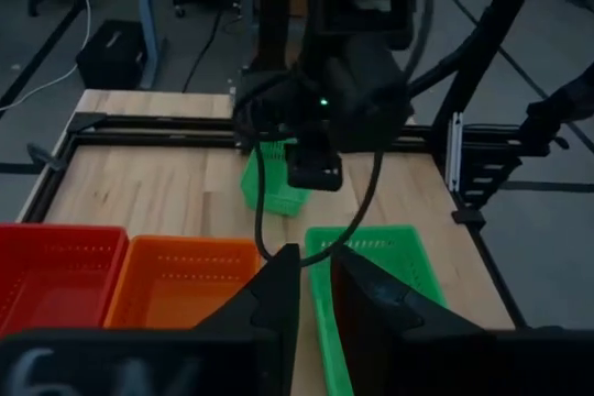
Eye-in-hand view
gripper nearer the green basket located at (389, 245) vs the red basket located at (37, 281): The green basket.
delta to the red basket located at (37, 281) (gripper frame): 246 mm to the left, 128 mm down, 189 mm forward.
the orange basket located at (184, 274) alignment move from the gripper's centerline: 110 mm to the left, 126 mm down.
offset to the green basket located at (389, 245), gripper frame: 94 mm to the right, 113 mm down, 234 mm forward.
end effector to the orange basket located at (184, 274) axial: 198 mm.
